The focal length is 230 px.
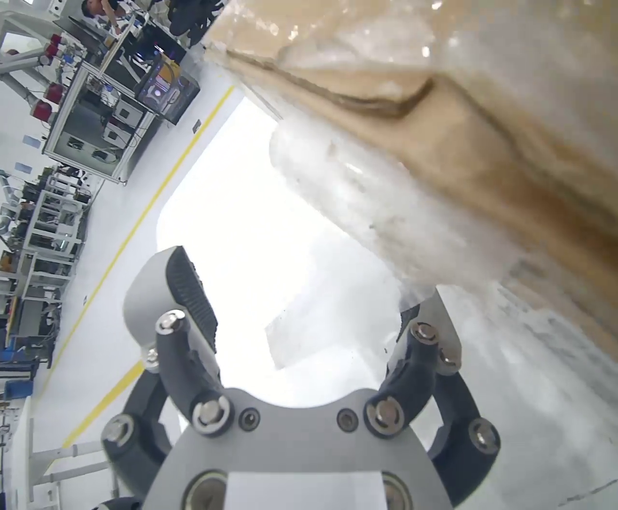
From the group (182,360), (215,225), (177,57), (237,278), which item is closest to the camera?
(182,360)

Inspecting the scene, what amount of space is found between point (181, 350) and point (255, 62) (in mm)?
90

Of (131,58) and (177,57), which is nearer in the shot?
(131,58)

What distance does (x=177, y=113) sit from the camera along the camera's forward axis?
2.341 m

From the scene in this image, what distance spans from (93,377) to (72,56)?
11.113ft

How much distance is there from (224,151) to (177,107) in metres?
2.618

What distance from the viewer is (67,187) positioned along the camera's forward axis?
3.869 metres

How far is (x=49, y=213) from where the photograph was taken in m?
3.535

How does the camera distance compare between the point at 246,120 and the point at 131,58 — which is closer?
the point at 246,120

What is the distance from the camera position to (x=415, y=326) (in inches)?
3.36

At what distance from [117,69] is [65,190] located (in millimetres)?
2943

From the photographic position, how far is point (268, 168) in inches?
12.23

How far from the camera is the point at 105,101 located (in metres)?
2.713

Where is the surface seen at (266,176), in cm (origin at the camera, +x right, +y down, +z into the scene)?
(-4.6, -10.9, 30.9)

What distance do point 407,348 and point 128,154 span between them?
146.63 inches

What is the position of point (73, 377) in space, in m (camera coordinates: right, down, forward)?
(-2.739, 1.449, 2.573)

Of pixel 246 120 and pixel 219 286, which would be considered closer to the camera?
pixel 219 286

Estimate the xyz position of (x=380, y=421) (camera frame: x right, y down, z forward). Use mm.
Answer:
(20, 40, 55)

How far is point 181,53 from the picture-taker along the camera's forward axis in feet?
9.085

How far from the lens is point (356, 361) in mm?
187

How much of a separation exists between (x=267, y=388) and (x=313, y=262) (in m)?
0.136

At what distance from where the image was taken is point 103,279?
2.629 meters

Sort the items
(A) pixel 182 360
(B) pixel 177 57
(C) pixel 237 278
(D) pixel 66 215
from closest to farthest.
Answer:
(A) pixel 182 360 → (C) pixel 237 278 → (B) pixel 177 57 → (D) pixel 66 215
